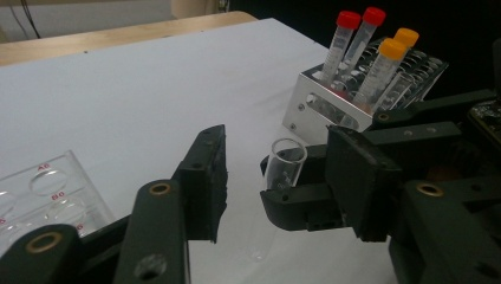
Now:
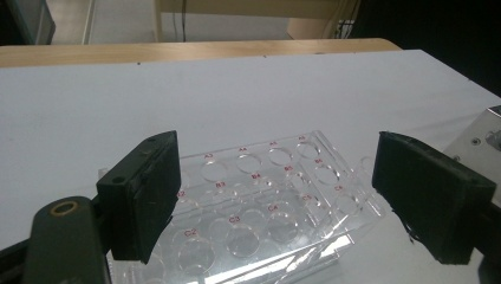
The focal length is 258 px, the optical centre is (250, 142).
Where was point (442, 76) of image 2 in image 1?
[290, 42]
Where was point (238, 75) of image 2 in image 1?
[41, 82]
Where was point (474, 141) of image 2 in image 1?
[300, 107]
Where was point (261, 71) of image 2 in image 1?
[78, 71]
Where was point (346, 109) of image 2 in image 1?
[184, 97]
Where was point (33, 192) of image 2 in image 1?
out of view
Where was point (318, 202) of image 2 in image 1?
hidden
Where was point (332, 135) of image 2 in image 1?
[162, 133]
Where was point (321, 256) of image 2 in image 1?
out of view
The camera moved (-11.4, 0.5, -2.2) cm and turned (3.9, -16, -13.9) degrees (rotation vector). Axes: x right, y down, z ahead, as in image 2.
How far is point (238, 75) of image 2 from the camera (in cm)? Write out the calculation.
In image 1: (41, 82)
Lens distortion: small
Without the rotation = (41, 82) rotated by (-3.9, 16, 13.9) degrees = (156, 75)
Disparity in x = 156 − 238 = -82 px
Pixels from centre = 156 − 250 = -94 px
Depth = (focal length × move right − pixels from centre × move ahead) ÷ disparity = (258 × (-11.4) − (-94) × (-2.2)) ÷ (-82) = (-2941.2 − 206.8) ÷ (-82) = -3148 ÷ (-82) = 38.4 cm
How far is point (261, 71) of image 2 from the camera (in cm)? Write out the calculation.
In image 1: (78, 71)
Lens distortion: small
Without the rotation = (78, 71) rotated by (-3.9, 16, 13.9) degrees = (185, 71)
Disparity in x = 185 − 261 = -76 px
Pixels from centre = 185 − 250 = -65 px
Depth = (focal length × move right − pixels from centre × move ahead) ÷ disparity = (258 × (-11.4) − (-65) × (-2.2)) ÷ (-76) = (-2941.2 − 143) ÷ (-76) = -3084.2 ÷ (-76) = 40.6 cm
